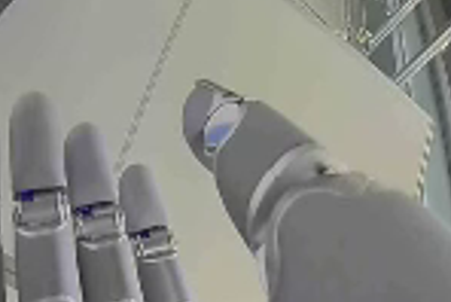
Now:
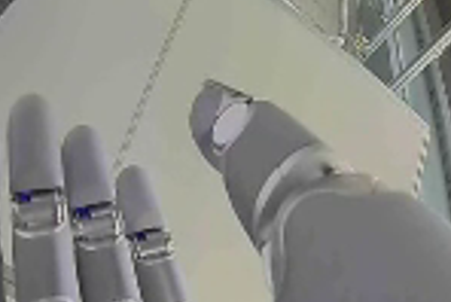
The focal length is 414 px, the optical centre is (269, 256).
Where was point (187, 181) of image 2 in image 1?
[191, 174]
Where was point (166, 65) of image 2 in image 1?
[169, 58]
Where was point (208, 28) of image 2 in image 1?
[212, 22]
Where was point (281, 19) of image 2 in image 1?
[285, 13]
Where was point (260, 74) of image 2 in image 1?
[263, 70]
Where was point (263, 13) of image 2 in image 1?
[267, 7]
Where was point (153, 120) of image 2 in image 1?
[157, 113]
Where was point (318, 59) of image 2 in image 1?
[322, 52]
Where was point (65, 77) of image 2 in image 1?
[69, 71]
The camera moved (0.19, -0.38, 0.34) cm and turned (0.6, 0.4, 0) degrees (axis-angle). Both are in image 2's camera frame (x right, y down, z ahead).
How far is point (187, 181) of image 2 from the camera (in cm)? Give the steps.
Match in image 1: (191, 174)
Lens distortion: too large to triangulate
Estimated depth ≈ 130.8 cm
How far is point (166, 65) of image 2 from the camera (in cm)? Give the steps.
Match in image 1: (169, 58)
Lens distortion: too large to triangulate
Estimated depth ≈ 123.3 cm
